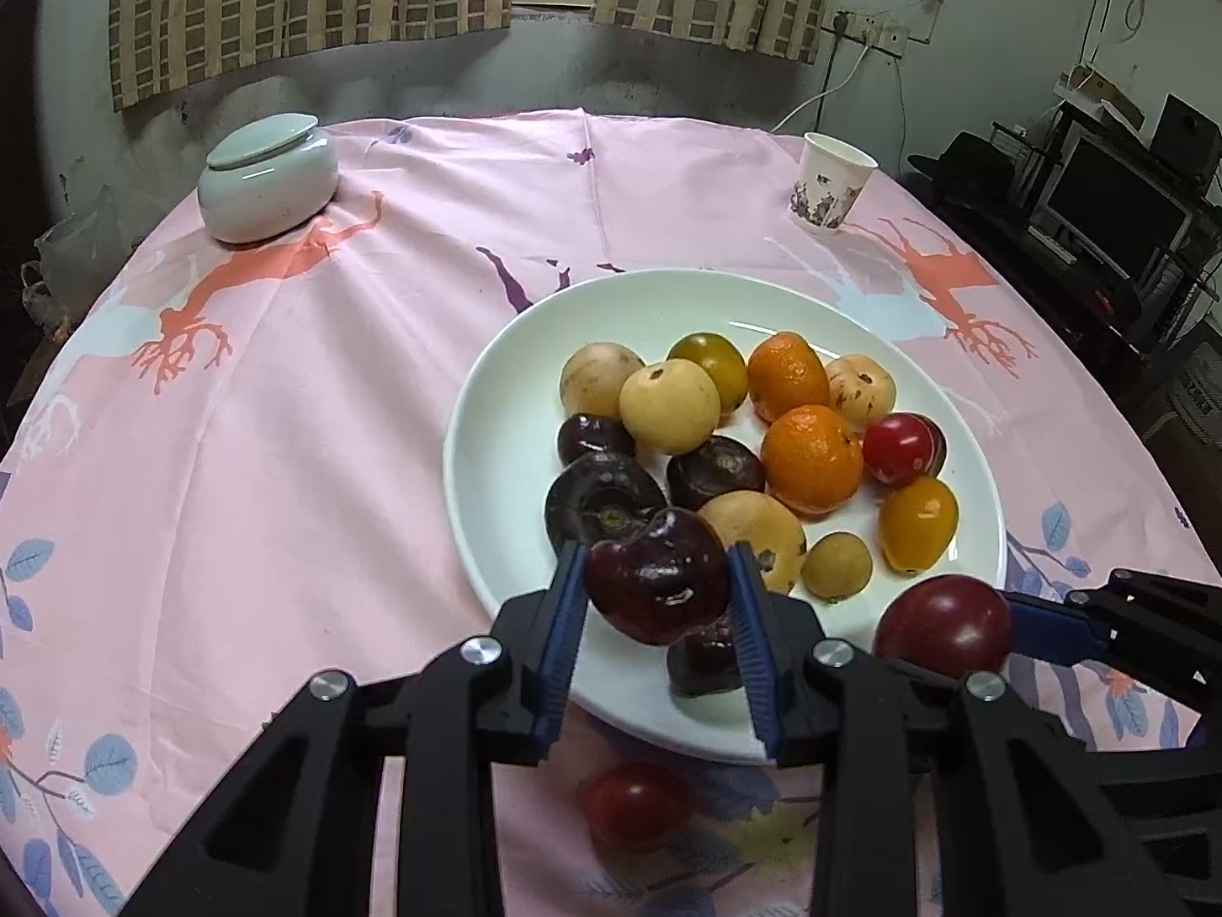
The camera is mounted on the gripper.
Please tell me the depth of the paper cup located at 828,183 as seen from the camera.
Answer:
Close to 40.5 centimeters.
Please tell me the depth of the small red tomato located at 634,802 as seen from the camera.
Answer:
Close to 12.2 centimeters.
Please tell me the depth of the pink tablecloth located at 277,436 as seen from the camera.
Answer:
Close to 20.7 centimeters.
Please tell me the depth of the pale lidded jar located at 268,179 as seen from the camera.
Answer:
Close to 29.0 centimeters.
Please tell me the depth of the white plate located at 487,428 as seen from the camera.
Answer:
Close to 20.7 centimeters.
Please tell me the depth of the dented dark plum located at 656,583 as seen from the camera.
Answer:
Close to 10.7 centimeters.
